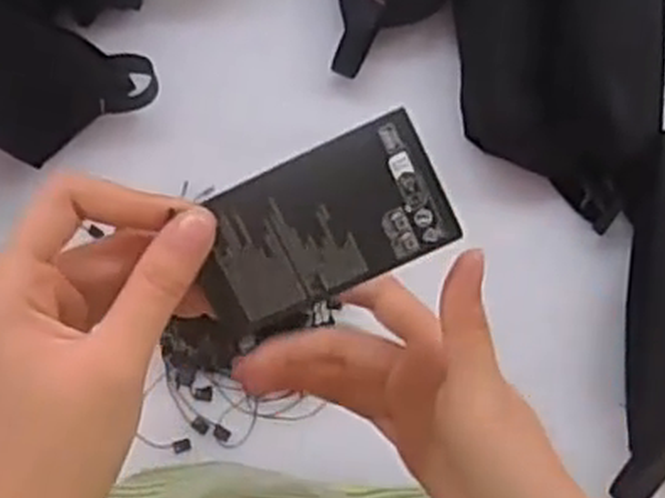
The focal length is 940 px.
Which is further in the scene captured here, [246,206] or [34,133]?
[34,133]

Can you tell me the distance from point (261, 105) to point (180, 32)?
71mm

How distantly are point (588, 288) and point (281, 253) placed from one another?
1.061 ft

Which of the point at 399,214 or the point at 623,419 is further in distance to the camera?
the point at 623,419

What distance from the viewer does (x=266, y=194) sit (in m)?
0.32

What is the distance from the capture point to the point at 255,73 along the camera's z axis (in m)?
0.61

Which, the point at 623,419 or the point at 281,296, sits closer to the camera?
the point at 281,296

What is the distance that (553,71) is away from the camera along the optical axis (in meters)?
0.58

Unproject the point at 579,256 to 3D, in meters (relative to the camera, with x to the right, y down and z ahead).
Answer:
(0.156, 0.005, 0.593)

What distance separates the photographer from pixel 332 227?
0.32 metres

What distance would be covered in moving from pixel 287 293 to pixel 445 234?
0.06 m

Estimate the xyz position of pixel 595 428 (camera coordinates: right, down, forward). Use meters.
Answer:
(0.161, 0.110, 0.580)

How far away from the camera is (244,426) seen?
0.57m

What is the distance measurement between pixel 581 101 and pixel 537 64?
35 millimetres

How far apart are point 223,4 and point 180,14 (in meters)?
0.03

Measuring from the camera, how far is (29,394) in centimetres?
29.0

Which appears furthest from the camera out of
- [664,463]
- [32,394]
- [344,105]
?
[344,105]

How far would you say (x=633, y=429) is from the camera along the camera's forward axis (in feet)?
1.86

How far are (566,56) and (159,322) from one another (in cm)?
36.8

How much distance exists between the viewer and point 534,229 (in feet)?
1.98

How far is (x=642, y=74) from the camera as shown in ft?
1.94

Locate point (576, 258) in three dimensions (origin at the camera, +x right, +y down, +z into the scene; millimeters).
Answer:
(154, 6, 594)

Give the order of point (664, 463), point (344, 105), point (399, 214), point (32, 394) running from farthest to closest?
point (344, 105) > point (664, 463) > point (399, 214) > point (32, 394)
